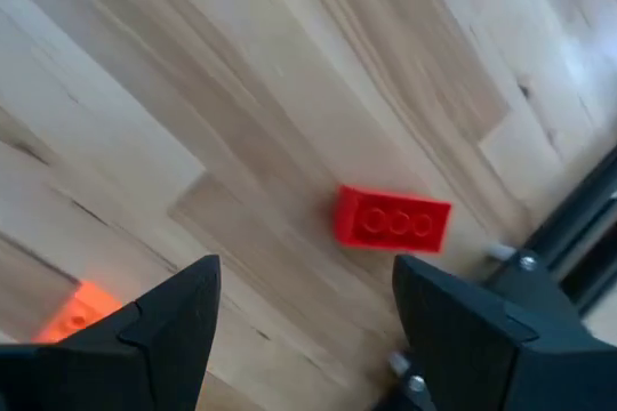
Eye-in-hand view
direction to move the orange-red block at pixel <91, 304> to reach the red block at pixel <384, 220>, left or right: right
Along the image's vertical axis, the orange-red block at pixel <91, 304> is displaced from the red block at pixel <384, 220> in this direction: down.
